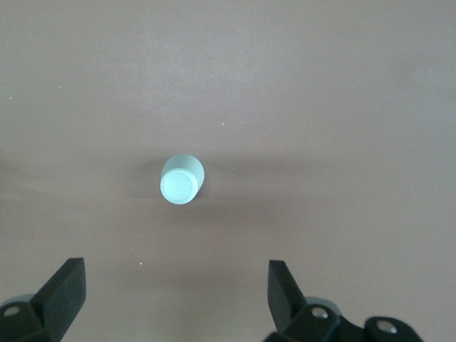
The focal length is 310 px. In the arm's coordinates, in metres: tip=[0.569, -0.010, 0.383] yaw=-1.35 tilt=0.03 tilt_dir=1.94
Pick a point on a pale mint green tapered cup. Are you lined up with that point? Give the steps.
Pale mint green tapered cup: pixel (181, 179)
Spot straight below the gripper: (198, 162)
Offset right in the picture ≈ -0.024 m
Offset up in the picture ≈ -0.015 m
Picture right, in the arm's axes = (cos(yaw), sin(yaw)) = (cos(-1.35), sin(-1.35)) = (0.219, -0.976)
Picture up, in the arm's axes = (-sin(yaw), cos(yaw)) = (0.976, 0.219)
Move = offset right × picture right + offset up × picture up = -0.024 × (0.219, -0.976) + (-0.015) × (0.976, 0.219) = (-0.020, 0.020) m
New position = tip + move = (0.569, -0.010) + (-0.020, 0.020) = (0.549, 0.010) m
Length of the move = √((-0.020)² + 0.020²) = 0.028 m
Lined up (within 0.02 m)? 0.028 ≥ 0.02, so no
